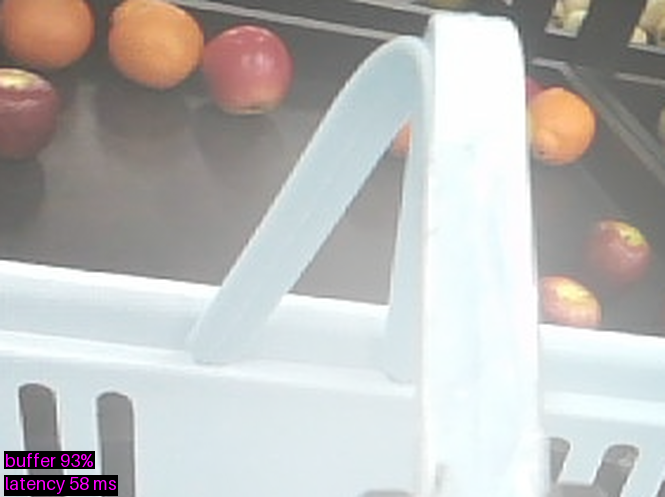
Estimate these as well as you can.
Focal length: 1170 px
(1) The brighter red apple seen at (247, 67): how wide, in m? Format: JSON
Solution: {"value_m": 0.093}
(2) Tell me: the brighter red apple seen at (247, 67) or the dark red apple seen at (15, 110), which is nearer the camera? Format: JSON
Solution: {"value": "dark red apple"}
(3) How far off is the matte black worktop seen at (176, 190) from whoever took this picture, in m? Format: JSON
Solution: {"value_m": 1.096}
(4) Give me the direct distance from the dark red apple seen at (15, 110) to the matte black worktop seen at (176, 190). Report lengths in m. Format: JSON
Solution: {"value_m": 0.156}
